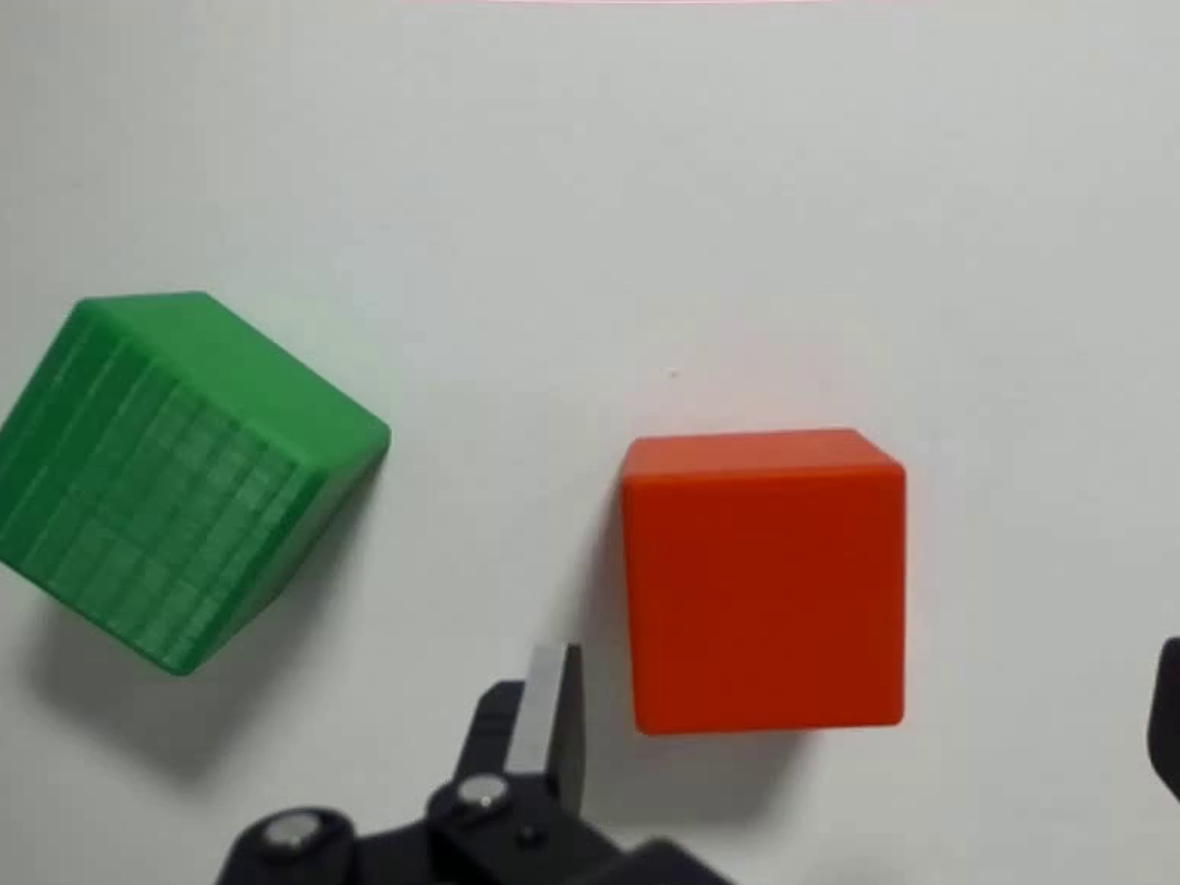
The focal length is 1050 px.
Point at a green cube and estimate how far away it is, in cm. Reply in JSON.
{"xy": [153, 475], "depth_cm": 17.8}
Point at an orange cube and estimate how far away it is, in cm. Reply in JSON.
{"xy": [764, 604], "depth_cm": 18.3}
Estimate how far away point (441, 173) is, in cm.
21.4
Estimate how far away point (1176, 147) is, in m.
0.21
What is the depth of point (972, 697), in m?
0.24
